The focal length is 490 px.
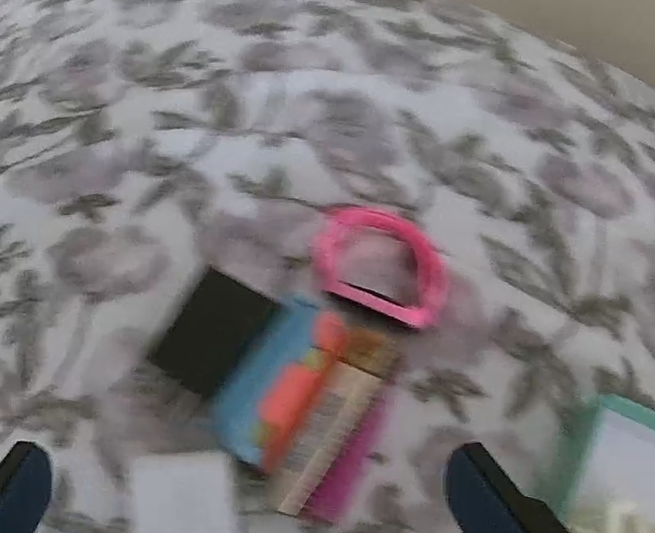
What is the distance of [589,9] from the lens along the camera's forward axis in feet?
1.127

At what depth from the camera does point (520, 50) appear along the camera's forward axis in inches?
13.42

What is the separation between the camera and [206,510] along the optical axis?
0.167m

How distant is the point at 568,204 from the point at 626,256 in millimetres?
48

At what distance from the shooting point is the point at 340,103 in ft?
0.967

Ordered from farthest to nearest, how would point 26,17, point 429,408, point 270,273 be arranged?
point 26,17 → point 270,273 → point 429,408

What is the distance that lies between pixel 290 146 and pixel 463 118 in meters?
0.116

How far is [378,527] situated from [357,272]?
0.394 ft

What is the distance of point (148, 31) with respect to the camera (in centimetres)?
33.6

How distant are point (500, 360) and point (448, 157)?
12.1 cm

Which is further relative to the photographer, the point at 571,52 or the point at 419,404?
the point at 571,52

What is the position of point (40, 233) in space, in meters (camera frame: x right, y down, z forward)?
(-0.164, -0.022, 0.248)

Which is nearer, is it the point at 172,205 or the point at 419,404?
the point at 419,404

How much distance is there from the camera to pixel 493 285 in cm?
23.7

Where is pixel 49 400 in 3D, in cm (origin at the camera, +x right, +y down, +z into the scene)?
(-13.5, 6.5, 20.6)

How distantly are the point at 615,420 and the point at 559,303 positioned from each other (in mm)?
70

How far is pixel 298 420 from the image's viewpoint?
0.627ft

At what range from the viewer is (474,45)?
33.8 cm

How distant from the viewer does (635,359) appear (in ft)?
0.762

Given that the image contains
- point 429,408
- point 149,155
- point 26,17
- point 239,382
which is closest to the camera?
point 239,382

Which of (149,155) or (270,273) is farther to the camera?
(149,155)

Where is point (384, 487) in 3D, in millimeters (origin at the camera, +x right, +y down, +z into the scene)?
(28, 96, 200)

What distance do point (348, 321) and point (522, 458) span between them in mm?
109
